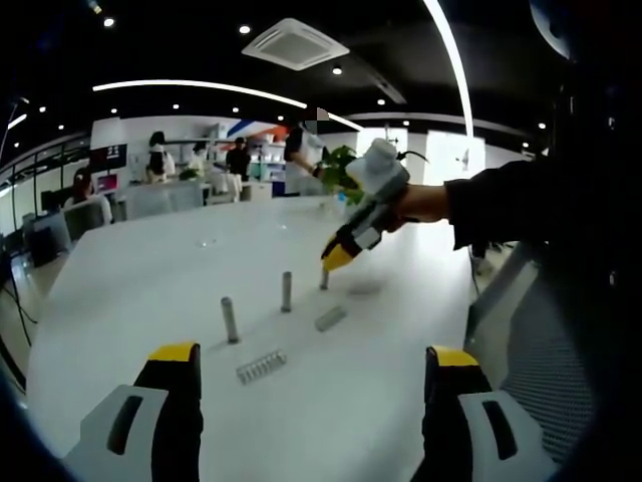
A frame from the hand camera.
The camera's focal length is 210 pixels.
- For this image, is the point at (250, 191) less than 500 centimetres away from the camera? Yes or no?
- yes
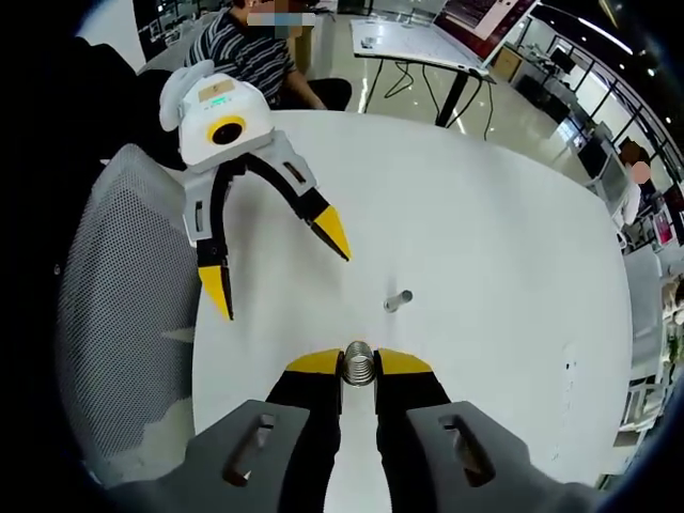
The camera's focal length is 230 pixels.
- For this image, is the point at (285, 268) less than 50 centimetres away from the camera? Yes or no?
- yes
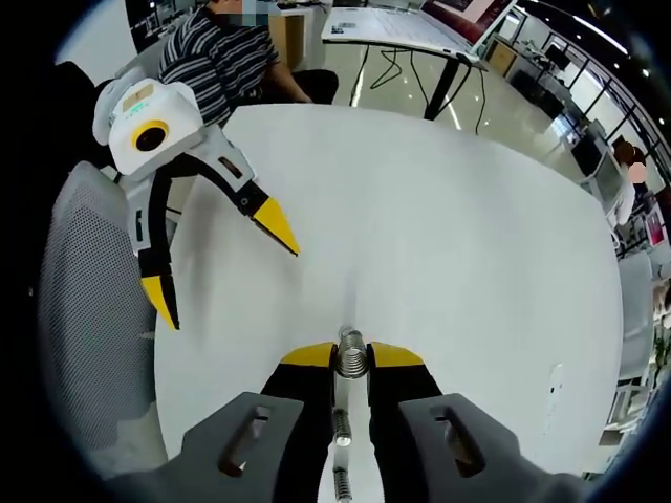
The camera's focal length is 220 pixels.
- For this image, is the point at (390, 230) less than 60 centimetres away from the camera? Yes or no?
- yes
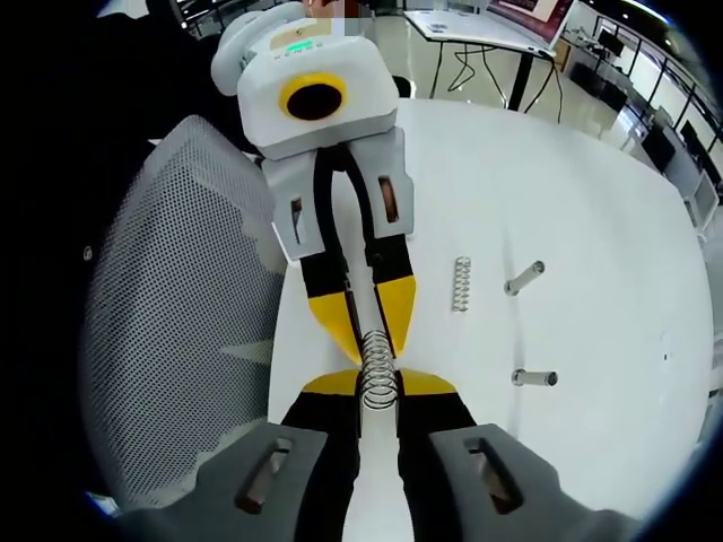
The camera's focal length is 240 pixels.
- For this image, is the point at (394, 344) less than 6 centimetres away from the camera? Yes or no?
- no
